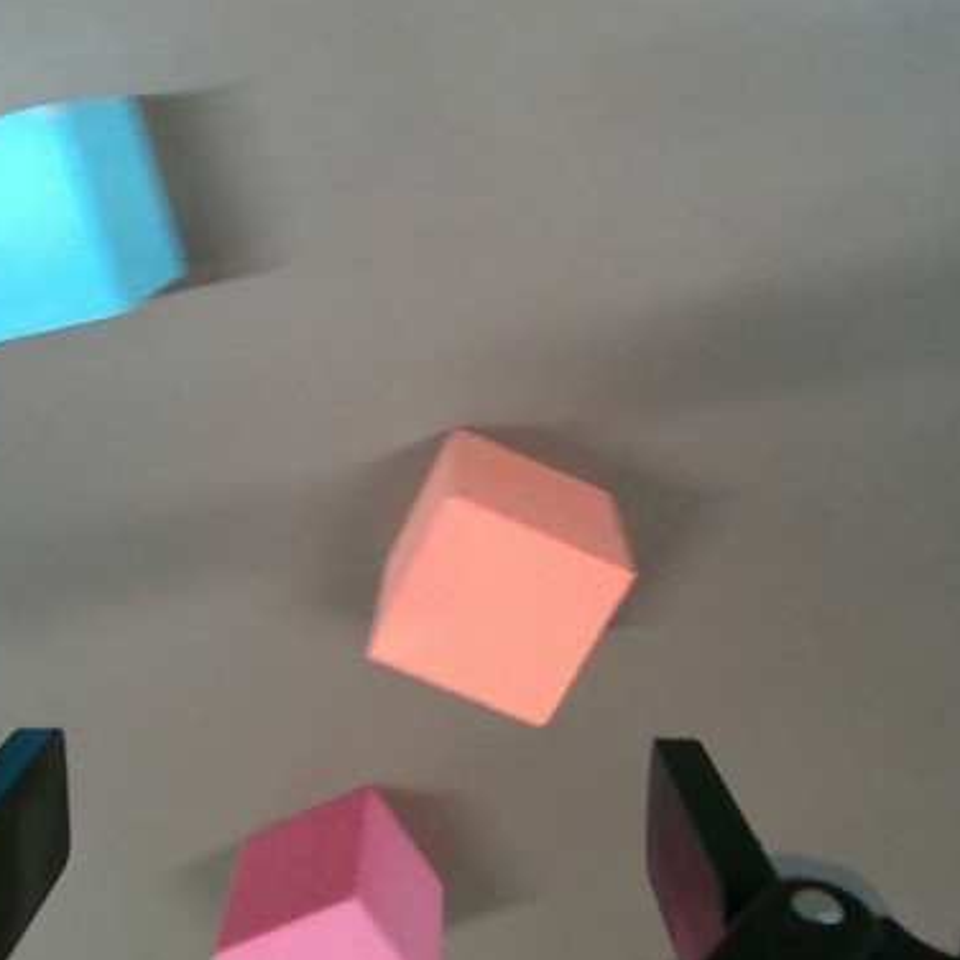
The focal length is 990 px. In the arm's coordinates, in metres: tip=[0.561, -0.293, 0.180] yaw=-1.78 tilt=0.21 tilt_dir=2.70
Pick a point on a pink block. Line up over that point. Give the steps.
Pink block: at (330, 925)
Going straight down, the gripper lands at: (417, 434)
Gap right in the picture ≈ -0.032 m
Gap up in the picture ≈ -0.162 m
Picture right, in the arm's axes = (cos(yaw), sin(yaw)) = (cos(-1.78), sin(-1.78)) = (-0.208, -0.978)
Picture up, in the arm's axes = (-sin(yaw), cos(yaw)) = (0.978, -0.208)
Move = gap right × picture right + gap up × picture up = -0.032 × (-0.208, -0.978) + (-0.162) × (0.978, -0.208) = (-0.152, 0.065) m
New position = tip + move = (0.561, -0.293) + (-0.152, 0.065) = (0.409, -0.228) m
Length of the move = √((-0.152)² + 0.065²) = 0.165 m
Lined up already (within 0.02 m)? 0.165 ≥ 0.02, so no
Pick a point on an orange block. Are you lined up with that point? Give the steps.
Orange block: at (506, 580)
Going straight down, the gripper lands at: (417, 434)
Gap right in the picture ≈ 0.029 m
Gap up in the picture ≈ -0.026 m
Picture right, in the arm's axes = (cos(yaw), sin(yaw)) = (cos(-1.78), sin(-1.78)) = (-0.208, -0.978)
Picture up, in the arm's axes = (-sin(yaw), cos(yaw)) = (0.978, -0.208)
Move = gap right × picture right + gap up × picture up = 0.029 × (-0.208, -0.978) + (-0.026) × (0.978, -0.208) = (-0.031, -0.023) m
New position = tip + move = (0.561, -0.293) + (-0.031, -0.023) = (0.530, -0.316) m
Length of the move = √((-0.031)² + (-0.023)²) = 0.039 m
Lined up (within 0.02 m)? 0.039 ≥ 0.02, so no
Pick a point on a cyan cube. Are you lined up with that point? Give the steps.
Cyan cube: at (19, 223)
Going straight down, the gripper lands at: (417, 434)
Gap right in the picture ≈ -0.104 m
Gap up in the picture ≈ 0.081 m
Picture right, in the arm's axes = (cos(yaw), sin(yaw)) = (cos(-1.78), sin(-1.78)) = (-0.208, -0.978)
Picture up, in the arm's axes = (-sin(yaw), cos(yaw)) = (0.978, -0.208)
Move = gap right × picture right + gap up × picture up = -0.104 × (-0.208, -0.978) + 0.081 × (0.978, -0.208) = (0.101, 0.085) m
New position = tip + move = (0.561, -0.293) + (0.101, 0.085) = (0.662, -0.208) m
Length of the move = √(0.101² + 0.085²) = 0.132 m
Lined up (within 0.02 m)? 0.132 ≥ 0.02, so no
